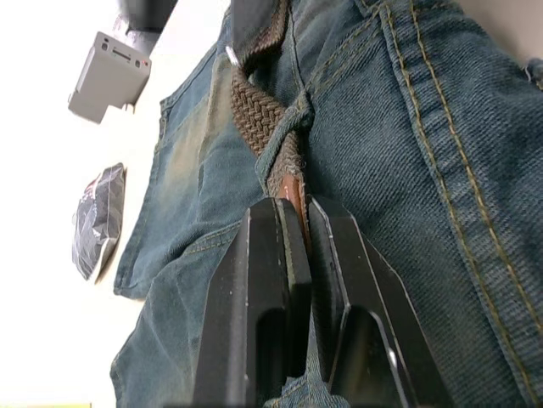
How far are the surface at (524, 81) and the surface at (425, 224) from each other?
2 in
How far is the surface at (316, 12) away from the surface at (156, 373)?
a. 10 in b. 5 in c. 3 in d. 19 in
a.
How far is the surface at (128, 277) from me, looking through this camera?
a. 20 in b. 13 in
b.
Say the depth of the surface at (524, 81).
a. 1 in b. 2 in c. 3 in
c.
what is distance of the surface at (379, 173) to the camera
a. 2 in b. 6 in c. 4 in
c.
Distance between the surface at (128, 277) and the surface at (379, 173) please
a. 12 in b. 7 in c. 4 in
a.
